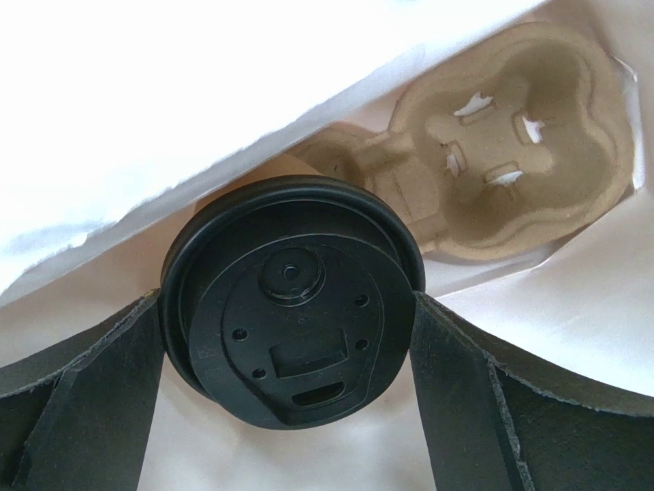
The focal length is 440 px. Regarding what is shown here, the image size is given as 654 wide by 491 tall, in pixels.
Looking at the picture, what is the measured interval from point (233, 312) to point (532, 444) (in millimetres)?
78

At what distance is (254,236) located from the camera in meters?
0.116

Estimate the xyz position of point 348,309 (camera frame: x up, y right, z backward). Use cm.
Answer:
(-1.9, 0.6, -13.2)

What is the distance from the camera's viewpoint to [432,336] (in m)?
0.126

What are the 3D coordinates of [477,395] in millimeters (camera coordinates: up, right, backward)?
(-32, 32, -96)

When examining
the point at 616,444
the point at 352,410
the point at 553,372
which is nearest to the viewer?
the point at 616,444

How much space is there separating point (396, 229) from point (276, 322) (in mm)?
45

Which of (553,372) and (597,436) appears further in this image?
(553,372)

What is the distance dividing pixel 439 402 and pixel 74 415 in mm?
88

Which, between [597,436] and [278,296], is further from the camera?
[278,296]

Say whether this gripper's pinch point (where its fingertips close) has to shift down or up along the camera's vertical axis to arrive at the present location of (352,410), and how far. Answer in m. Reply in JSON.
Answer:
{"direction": "down", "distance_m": 0.033}

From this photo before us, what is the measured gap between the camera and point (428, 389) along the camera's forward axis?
130mm

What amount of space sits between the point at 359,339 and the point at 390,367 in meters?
0.015

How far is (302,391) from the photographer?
14.1cm

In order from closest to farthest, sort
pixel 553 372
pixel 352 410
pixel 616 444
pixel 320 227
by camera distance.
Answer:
pixel 616 444 < pixel 553 372 < pixel 320 227 < pixel 352 410

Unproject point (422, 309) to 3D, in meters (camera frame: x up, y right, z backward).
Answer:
(-0.019, 0.028, -0.137)

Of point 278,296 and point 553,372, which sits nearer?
point 553,372

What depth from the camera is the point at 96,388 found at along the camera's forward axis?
88 millimetres

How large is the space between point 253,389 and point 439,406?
2.15 inches

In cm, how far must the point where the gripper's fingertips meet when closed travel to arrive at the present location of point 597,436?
10.0

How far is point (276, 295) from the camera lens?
0.415 feet

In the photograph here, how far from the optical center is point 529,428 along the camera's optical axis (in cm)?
7.6

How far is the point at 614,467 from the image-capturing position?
5.9 cm

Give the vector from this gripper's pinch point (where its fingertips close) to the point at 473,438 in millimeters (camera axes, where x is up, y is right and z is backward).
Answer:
(-22, 45, 50)

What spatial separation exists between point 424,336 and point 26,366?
0.333 ft

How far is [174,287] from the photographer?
12.2 centimetres
